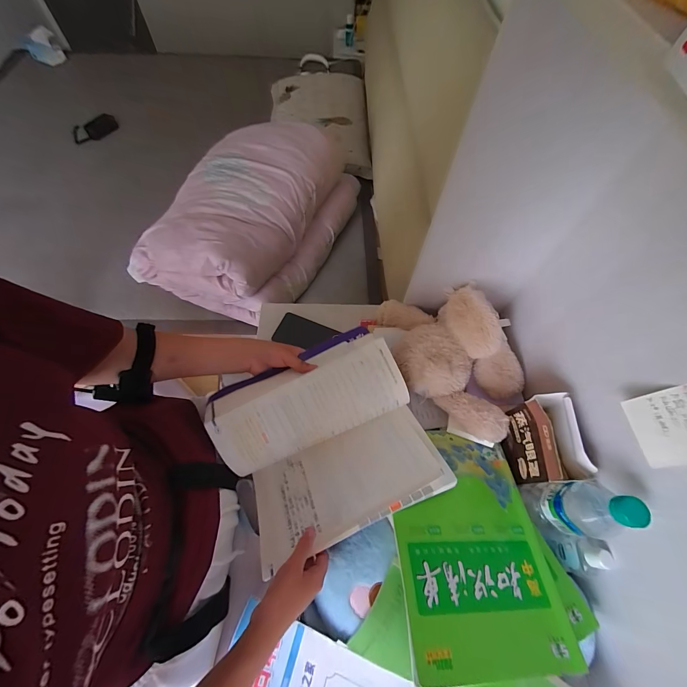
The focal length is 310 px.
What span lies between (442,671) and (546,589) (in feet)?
0.588

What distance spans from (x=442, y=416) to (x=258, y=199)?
789mm

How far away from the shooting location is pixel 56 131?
1.401m

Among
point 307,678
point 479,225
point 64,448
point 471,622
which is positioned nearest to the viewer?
point 64,448

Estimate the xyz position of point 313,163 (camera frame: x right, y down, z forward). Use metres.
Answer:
(-0.093, -0.553, 0.963)

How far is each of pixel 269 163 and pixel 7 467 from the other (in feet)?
3.291

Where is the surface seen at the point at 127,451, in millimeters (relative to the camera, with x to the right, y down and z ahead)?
(-186, 93, 270)

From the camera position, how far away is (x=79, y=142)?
1377 millimetres

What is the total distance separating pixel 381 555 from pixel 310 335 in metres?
0.423

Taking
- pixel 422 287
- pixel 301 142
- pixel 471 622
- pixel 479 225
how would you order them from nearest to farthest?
pixel 471 622
pixel 479 225
pixel 422 287
pixel 301 142

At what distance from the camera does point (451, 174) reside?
19.77 inches

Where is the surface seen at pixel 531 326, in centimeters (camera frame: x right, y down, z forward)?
(37.2, -3.3, 62.2)

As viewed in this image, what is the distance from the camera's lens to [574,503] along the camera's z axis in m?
0.407

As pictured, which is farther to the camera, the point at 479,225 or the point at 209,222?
the point at 209,222

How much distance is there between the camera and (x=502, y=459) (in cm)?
51.2

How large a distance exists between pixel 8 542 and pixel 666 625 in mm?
594

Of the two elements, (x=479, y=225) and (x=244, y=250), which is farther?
(x=244, y=250)

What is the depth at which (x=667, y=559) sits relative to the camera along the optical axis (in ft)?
1.134

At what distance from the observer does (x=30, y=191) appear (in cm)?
147.1

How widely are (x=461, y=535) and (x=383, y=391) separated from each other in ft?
0.724

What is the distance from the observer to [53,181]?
1.452 metres

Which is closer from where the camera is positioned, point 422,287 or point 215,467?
point 215,467

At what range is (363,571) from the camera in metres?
0.425
